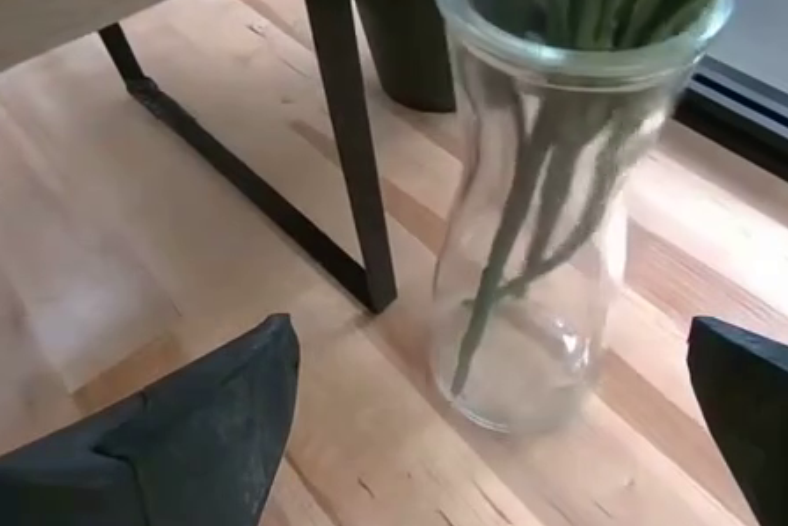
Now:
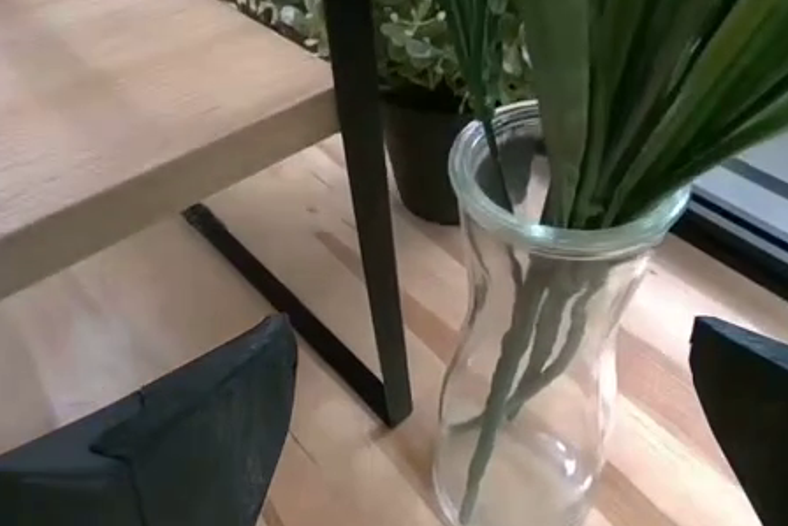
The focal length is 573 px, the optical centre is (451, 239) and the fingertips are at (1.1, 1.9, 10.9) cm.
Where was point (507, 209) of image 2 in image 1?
[508, 30]
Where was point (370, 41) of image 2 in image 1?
out of view
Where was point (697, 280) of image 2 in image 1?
[698, 165]
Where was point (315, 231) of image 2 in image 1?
[290, 121]
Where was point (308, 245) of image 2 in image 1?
[282, 135]
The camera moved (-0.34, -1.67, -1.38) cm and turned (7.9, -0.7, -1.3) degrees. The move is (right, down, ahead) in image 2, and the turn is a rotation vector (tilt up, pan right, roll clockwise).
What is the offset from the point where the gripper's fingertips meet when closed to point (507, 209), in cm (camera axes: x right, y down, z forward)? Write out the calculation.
Match in image 1: (508, 30)
Lens distortion: small
Corrected for the turn = (508, 30) rotated by (-7.9, 0.7, 1.3) degrees = (516, 117)
Disparity in y = 117 − 209 = -92 px
Pixels from centre = 117 − 239 = -122 px
Depth = (focal length × move down − pixels from centre × move ahead) / disparity = (573 × (-1.67) − (-122) × (-1.38)) / (-92) = (-956.91 − 168.36) / (-92) = -1125.27 / (-92) = 12.2 cm
Right of the camera = (x − centre x) × depth / focal length = (507 − 451) × 12.2 / 573 = 1.2 cm
Down from the camera = (y − centre y) × depth / focal length = (209 − 239) × 12.2 / 573 = -0.6 cm
From the fingertips = (right, down, depth) − fingertips = (1.2, -0.6, 12.2) − (1.1, 1.9, 10.9) = (0.1, -2.5, 1.3) cm
Between the fingers? no
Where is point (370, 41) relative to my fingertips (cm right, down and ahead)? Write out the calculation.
Match in image 1: out of view, so can't triangulate
Depth by eye ≈ 11.8 cm
Right of the camera = (x − centre x) × depth / focal length = (370 − 451) × 11.8 / 573 = -1.7 cm
Down from the camera = (y − centre y) × depth / focal length = (41 − 239) × 11.8 / 573 = -4.1 cm
From the fingertips = (right, down, depth) − fingertips = (-1.7, -4.1, 11.8) − (1.1, 1.9, 10.9) = (-2.8, -6.0, 0.9) cm
Between the fingers? no
